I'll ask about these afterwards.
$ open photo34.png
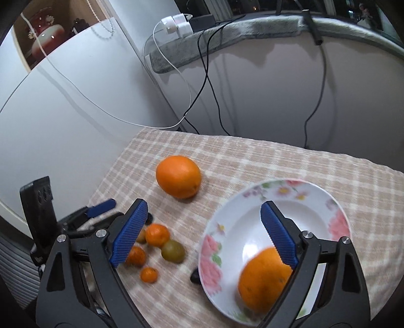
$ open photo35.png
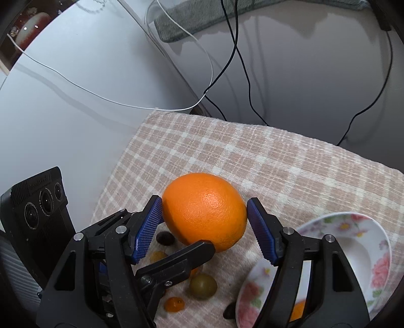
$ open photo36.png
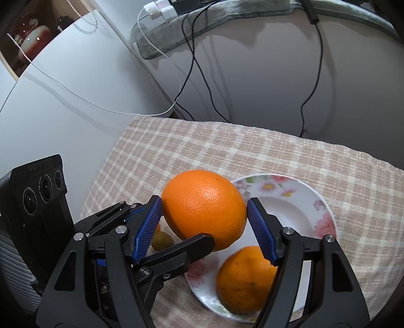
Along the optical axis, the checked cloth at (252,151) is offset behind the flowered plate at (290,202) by 7.6 cm.
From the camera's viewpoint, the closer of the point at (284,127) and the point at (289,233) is the point at (289,233).
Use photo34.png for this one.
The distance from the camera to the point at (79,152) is 32.5 cm.
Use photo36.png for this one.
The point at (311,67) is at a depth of 20.6 cm.
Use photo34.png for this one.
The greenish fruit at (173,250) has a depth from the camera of 17.7 cm.
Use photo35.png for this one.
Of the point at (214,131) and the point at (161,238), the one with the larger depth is the point at (214,131).
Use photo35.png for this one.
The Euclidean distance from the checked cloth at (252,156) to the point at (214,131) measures 7.8 cm.
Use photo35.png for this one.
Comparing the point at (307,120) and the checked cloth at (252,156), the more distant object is the point at (307,120).
